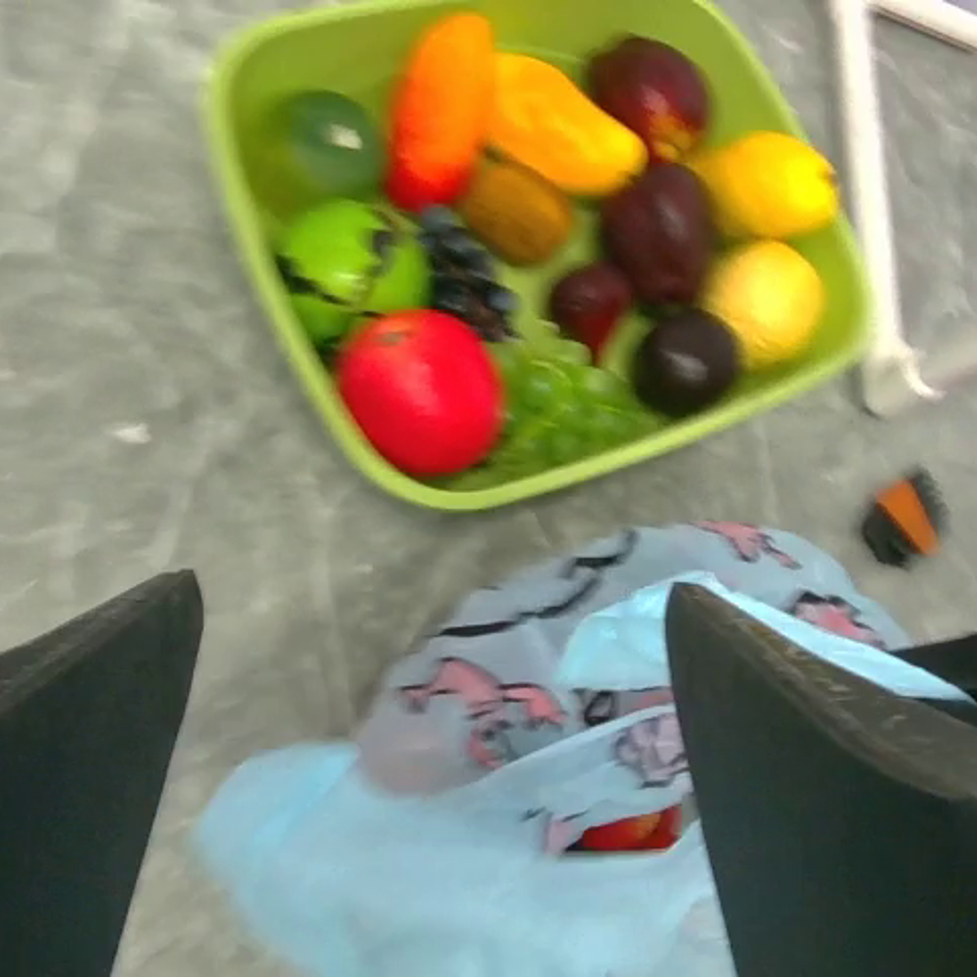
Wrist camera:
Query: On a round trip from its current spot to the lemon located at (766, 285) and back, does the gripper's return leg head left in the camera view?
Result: yes
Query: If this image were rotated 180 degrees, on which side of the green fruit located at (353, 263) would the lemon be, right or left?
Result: left
